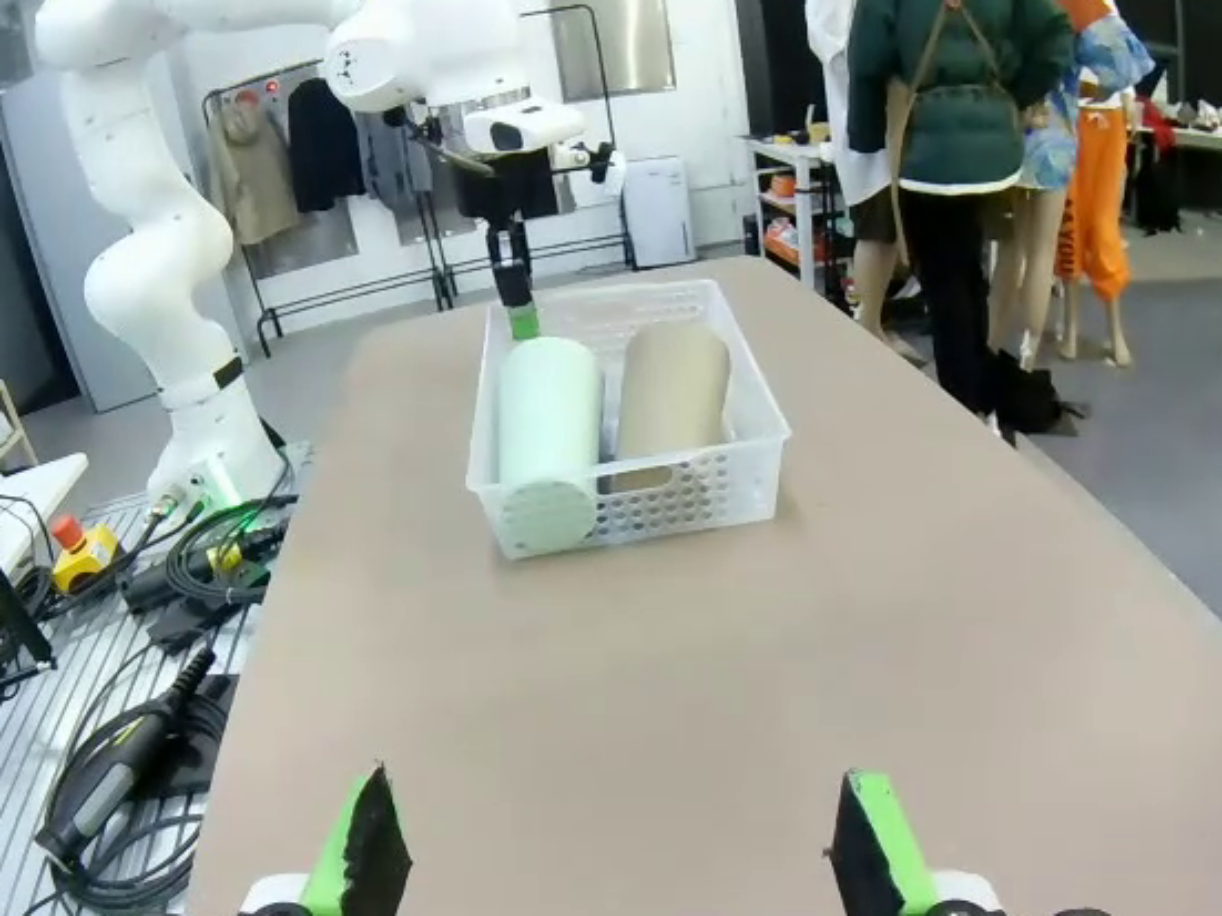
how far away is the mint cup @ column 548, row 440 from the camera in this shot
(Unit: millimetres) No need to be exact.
Approximately 529 millimetres.
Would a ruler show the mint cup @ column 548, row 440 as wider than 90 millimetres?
No.
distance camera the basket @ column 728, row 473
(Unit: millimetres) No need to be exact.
About 520 millimetres from the camera.
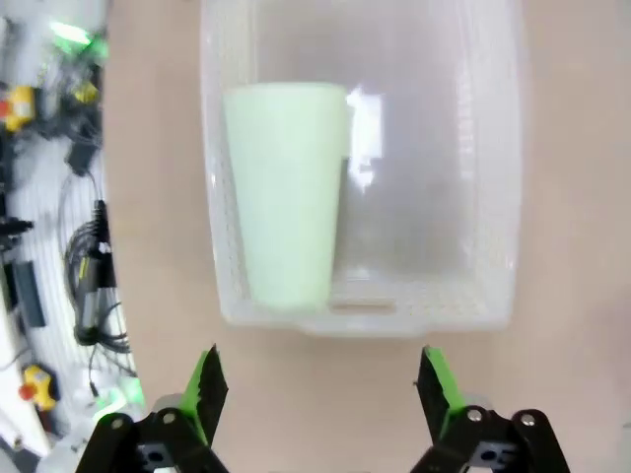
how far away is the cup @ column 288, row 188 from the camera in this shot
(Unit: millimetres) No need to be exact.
Approximately 217 millimetres.
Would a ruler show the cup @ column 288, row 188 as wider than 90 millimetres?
No.
